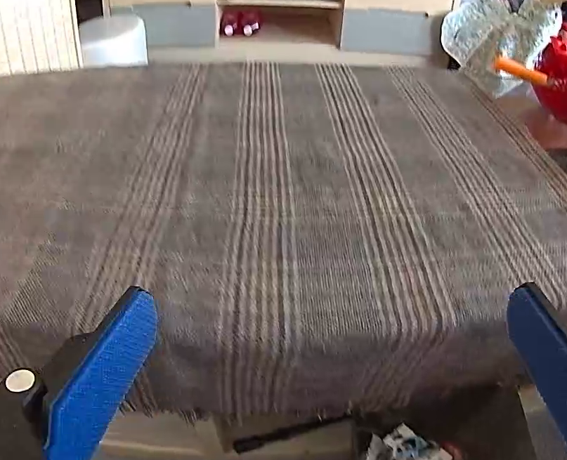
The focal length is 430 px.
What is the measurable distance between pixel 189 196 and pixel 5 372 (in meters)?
0.266

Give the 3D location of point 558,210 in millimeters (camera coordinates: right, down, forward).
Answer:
(309, -14, 421)

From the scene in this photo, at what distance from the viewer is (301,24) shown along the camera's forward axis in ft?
5.856

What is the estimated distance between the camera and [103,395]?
9.0 cm

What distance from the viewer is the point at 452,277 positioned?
355mm

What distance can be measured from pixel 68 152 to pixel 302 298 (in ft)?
1.142

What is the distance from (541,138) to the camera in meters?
0.578

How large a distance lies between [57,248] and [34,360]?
10.7cm

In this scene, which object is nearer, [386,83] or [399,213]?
[399,213]

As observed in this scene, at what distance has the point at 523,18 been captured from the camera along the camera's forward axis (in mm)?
1480

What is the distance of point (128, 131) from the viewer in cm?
52.4

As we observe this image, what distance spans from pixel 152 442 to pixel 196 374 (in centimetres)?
31.7

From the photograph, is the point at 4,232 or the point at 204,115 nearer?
the point at 4,232

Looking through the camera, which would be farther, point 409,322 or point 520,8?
point 520,8

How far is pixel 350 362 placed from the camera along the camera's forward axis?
1.104ft

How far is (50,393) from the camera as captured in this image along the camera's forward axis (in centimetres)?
7.4

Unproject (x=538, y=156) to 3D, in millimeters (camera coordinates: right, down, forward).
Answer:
(341, -90, 504)

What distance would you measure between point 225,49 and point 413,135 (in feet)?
4.348

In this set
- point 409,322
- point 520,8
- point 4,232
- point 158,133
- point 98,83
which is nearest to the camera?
point 409,322

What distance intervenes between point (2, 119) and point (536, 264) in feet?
2.381

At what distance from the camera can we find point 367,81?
2.162 ft

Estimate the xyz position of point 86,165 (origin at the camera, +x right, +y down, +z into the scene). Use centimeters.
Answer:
(-23.2, -6.8, 46.6)

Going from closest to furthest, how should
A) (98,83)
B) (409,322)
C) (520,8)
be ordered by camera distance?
(409,322)
(98,83)
(520,8)
